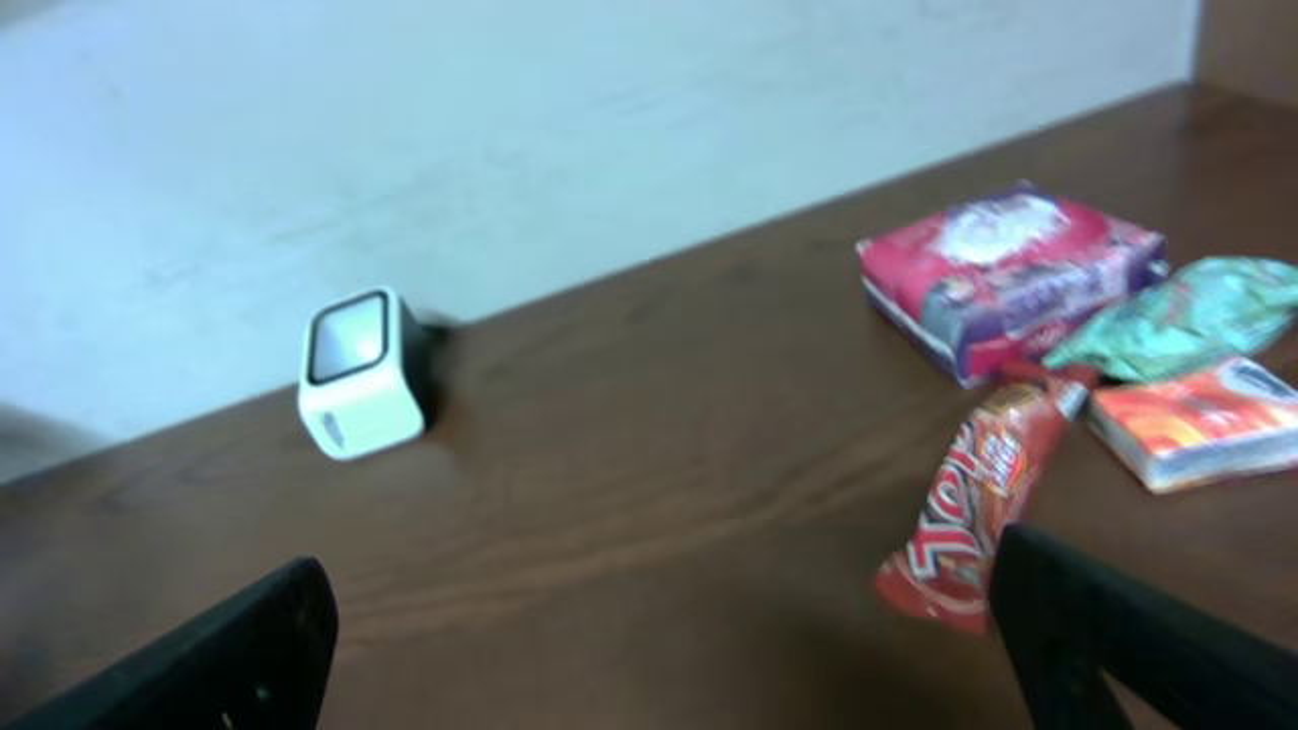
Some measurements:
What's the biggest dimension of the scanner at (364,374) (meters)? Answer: 0.134 meters
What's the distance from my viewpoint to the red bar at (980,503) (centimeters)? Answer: 31.3 centimeters
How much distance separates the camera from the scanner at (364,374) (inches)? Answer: 19.4 inches
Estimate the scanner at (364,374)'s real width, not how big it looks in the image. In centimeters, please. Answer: 9.4 centimeters
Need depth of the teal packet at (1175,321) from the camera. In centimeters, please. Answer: 32.5 centimeters
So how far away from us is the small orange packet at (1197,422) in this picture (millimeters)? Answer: 294 millimeters
